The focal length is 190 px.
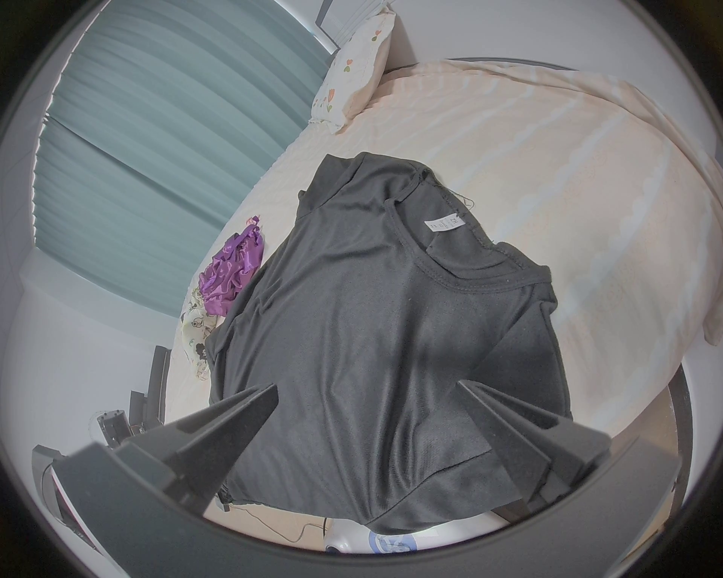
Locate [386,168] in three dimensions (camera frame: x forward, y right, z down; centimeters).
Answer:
(24.9, 3.7, -17.1)

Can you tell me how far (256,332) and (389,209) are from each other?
0.290 m

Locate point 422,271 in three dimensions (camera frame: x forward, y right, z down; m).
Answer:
(0.164, 0.054, -0.015)

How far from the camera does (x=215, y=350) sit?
1.275ft

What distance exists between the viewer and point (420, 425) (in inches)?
4.64

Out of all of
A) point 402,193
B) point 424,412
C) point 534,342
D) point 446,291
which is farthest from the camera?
point 402,193

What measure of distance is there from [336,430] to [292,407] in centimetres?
7.1

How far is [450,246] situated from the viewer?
0.157m

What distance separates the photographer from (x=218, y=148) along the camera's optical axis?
1.070m

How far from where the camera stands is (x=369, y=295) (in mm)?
195

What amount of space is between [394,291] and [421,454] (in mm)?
132

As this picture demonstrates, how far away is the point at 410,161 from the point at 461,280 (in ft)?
0.616

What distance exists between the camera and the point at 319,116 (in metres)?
0.657

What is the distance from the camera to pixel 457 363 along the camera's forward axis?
4.76 inches

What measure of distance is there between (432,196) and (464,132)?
0.437 ft

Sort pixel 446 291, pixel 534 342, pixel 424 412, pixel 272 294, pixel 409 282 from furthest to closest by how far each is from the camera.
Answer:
pixel 272 294 > pixel 409 282 > pixel 446 291 > pixel 424 412 > pixel 534 342

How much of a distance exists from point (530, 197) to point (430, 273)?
0.386 feet

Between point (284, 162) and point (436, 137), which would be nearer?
point (436, 137)

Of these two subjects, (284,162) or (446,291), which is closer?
(446,291)

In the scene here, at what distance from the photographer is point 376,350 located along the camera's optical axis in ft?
0.539

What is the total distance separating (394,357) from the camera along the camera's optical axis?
151 millimetres

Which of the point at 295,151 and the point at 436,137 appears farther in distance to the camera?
the point at 295,151

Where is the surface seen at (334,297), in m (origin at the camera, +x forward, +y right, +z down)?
(0.229, -0.031, 0.009)
